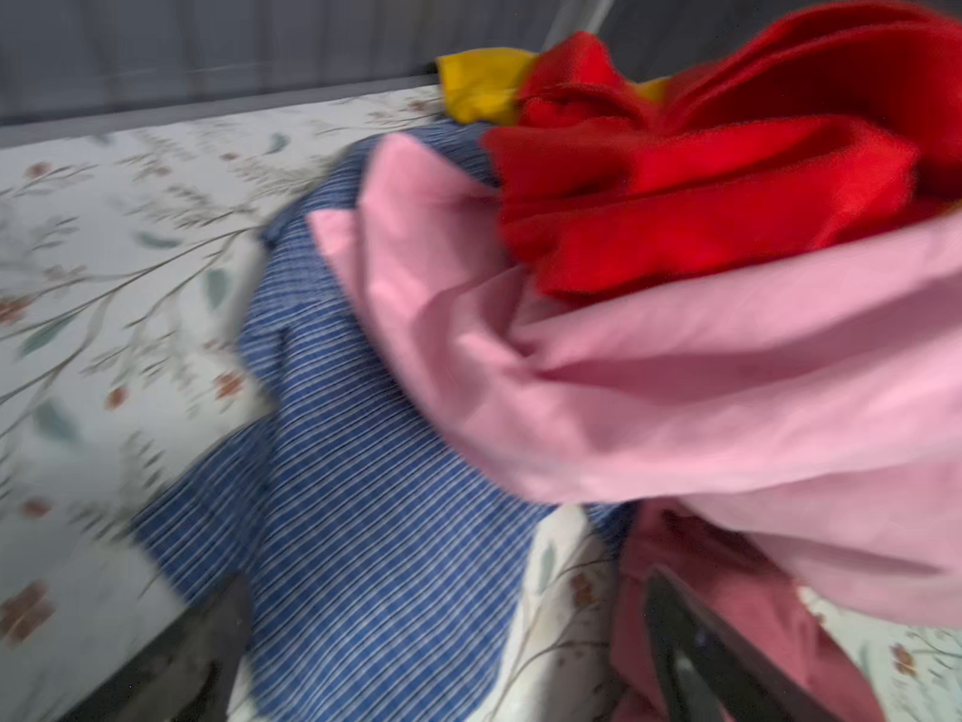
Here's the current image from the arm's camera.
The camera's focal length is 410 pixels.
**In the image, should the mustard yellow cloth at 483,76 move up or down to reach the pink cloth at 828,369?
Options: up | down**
down

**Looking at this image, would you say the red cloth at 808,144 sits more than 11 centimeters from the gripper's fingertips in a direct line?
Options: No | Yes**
Yes

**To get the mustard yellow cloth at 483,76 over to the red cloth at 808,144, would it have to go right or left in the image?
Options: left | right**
right

